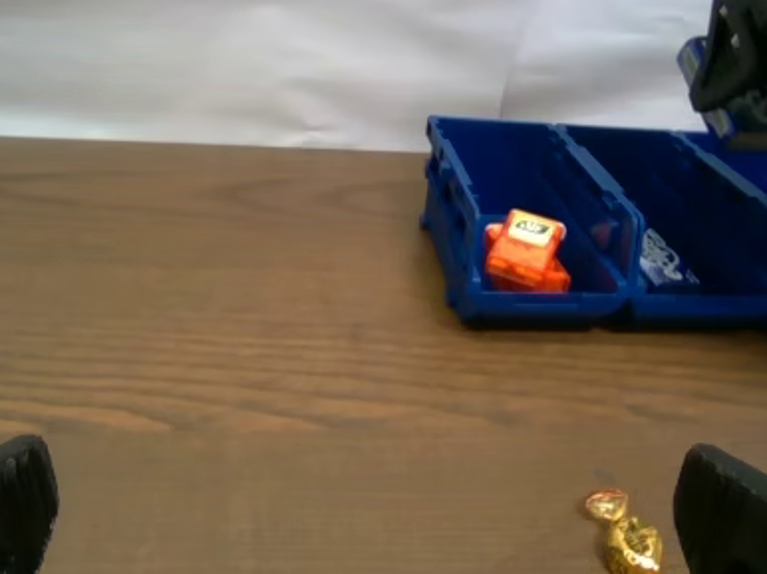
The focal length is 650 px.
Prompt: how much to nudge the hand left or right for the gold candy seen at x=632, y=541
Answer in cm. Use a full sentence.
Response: Measured left/right from the fingertips, the gold candy seen at x=632, y=541 sits 11.2cm to the right.

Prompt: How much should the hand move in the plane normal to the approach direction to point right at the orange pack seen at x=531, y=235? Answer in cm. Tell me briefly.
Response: Shift 9.4cm to the right and 10.4cm down.

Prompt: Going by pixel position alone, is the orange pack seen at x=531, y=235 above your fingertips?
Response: Yes.

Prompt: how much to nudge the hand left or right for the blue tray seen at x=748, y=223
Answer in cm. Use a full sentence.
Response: Measured left/right from the fingertips, the blue tray seen at x=748, y=223 sits 23.6cm to the right.

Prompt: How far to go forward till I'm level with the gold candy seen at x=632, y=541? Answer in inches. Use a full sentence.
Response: Along the tool axis, the gold candy seen at x=632, y=541 sits beyond the tool tip by 4.9in.

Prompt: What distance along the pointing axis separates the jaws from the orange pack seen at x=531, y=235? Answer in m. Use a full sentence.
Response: The remaining forward travel before the fingers are even with the orange pack seen at x=531, y=235 is 0.305m.

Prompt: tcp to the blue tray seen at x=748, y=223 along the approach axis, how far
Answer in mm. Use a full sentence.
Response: Looking down the gripper's axis, the fingertips are behind the blue tray seen at x=748, y=223 by 321mm.

